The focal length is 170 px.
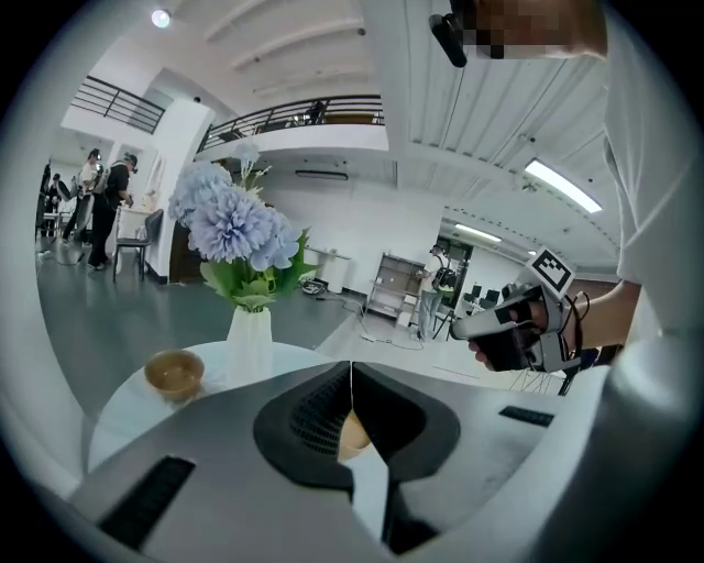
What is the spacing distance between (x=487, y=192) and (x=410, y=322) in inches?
116.55

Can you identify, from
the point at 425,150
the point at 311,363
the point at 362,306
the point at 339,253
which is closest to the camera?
the point at 311,363

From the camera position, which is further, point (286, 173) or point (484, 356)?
point (286, 173)

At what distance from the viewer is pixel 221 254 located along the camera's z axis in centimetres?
11.0

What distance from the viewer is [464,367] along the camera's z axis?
202.4cm

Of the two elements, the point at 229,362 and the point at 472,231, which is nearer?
the point at 229,362

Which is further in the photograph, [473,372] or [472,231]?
[472,231]

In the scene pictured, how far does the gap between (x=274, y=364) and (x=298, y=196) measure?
416.9cm

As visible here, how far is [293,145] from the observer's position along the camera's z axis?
2.30m

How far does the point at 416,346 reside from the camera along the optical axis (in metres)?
2.42

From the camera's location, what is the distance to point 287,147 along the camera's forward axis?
7.644ft

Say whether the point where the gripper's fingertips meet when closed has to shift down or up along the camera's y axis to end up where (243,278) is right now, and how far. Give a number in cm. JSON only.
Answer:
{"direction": "up", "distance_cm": 5.8}

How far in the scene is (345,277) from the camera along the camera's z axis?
357.6cm

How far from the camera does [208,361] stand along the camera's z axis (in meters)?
0.30

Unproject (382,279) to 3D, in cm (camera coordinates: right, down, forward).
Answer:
(62.9, -5.9, 334.2)

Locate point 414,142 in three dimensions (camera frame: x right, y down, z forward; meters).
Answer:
(0.897, -2.008, 1.879)

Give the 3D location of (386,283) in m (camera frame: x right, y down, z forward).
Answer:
(0.717, 0.008, 3.326)

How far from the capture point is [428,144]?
182.8 cm

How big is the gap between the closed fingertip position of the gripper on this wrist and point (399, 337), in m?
2.78

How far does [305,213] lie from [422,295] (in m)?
3.11

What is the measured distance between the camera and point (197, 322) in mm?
1041

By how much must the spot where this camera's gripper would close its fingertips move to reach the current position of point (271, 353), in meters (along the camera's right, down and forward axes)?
(-0.136, 0.060, 0.131)

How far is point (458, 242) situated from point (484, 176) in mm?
3735

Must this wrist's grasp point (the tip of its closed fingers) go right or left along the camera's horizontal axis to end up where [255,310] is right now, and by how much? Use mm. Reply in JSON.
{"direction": "left", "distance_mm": 137}

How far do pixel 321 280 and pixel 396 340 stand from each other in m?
2.06

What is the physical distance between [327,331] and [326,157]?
128.15 inches

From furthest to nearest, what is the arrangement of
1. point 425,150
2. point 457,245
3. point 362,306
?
point 457,245 > point 362,306 > point 425,150
